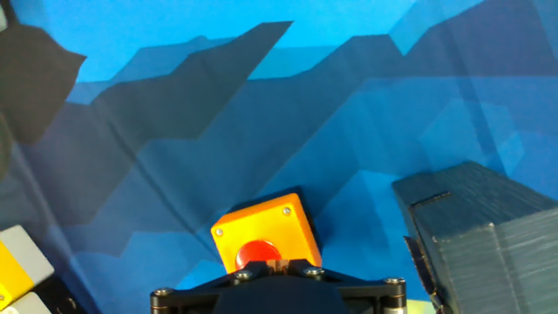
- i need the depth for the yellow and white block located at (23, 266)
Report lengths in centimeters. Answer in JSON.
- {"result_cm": 43.9}
